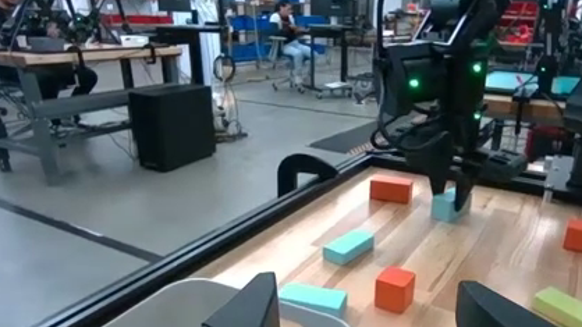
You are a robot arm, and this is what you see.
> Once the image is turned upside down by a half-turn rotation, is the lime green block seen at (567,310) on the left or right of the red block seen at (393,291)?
left
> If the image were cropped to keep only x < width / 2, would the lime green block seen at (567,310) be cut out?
yes
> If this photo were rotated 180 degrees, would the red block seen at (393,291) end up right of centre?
no
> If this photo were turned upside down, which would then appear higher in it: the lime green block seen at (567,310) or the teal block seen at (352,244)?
the lime green block
